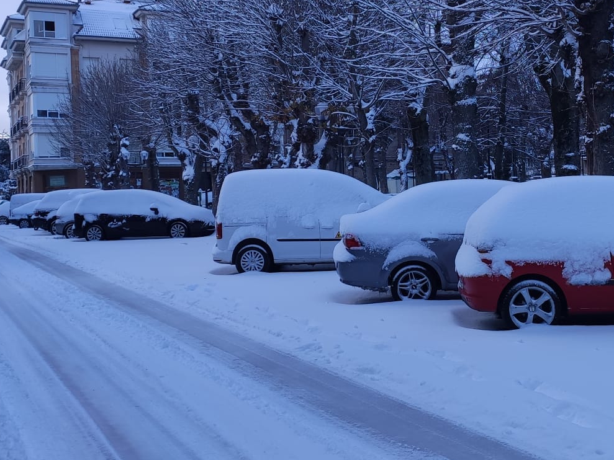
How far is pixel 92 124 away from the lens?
48.6 meters

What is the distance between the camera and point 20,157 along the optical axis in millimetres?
76922

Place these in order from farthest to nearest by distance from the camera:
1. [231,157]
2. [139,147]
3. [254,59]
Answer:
[139,147], [231,157], [254,59]

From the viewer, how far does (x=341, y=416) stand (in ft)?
19.3

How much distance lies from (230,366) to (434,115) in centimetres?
3035

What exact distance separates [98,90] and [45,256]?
991 inches

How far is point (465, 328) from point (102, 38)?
6301 centimetres

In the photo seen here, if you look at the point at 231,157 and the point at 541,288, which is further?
the point at 231,157

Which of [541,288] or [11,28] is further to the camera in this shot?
[11,28]

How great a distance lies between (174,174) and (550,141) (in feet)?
109

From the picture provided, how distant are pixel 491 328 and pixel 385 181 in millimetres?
39212

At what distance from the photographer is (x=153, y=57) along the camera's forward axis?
33877mm

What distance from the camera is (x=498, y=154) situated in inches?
1616

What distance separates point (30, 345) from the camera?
9215mm

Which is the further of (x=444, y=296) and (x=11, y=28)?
(x=11, y=28)

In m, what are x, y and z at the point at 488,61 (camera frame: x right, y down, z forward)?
(6.09, -5.66, 28.01)

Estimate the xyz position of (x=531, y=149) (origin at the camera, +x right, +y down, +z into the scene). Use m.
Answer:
(13.61, -4.90, 50.54)

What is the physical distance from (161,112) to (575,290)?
2989 cm

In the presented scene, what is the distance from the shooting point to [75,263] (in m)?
20.1

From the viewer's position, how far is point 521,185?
9.26 metres

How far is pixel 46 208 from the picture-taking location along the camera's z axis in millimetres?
36545

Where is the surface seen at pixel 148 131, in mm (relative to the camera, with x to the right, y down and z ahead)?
(-7443, -4686, 41405)

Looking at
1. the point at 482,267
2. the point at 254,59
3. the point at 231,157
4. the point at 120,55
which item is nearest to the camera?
the point at 482,267
